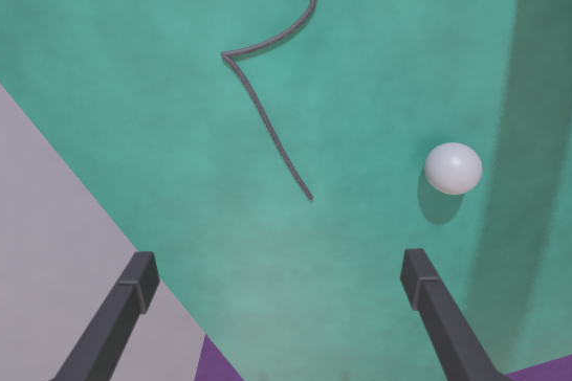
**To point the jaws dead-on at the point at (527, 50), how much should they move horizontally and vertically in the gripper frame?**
Right: 25.4 centimetres, up: 4.0 centimetres.

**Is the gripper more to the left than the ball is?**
Yep.

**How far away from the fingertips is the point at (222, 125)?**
About 26.2 centimetres.

